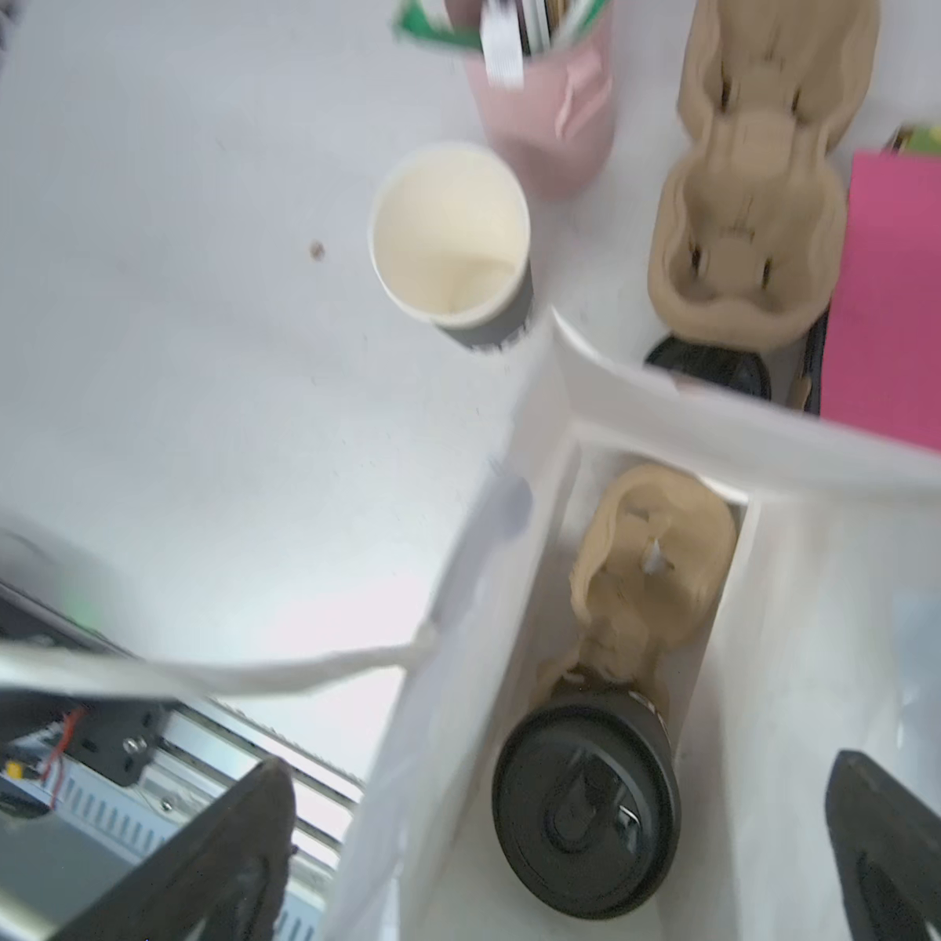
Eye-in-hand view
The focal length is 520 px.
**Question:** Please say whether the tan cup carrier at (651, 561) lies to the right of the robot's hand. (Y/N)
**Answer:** Y

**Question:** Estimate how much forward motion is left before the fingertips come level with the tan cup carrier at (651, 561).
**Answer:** About 23.6cm

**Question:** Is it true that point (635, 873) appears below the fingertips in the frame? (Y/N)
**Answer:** Y

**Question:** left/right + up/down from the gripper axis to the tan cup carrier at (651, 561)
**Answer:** Right 8.0cm, down 11.3cm

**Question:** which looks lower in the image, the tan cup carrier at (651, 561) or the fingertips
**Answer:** The fingertips

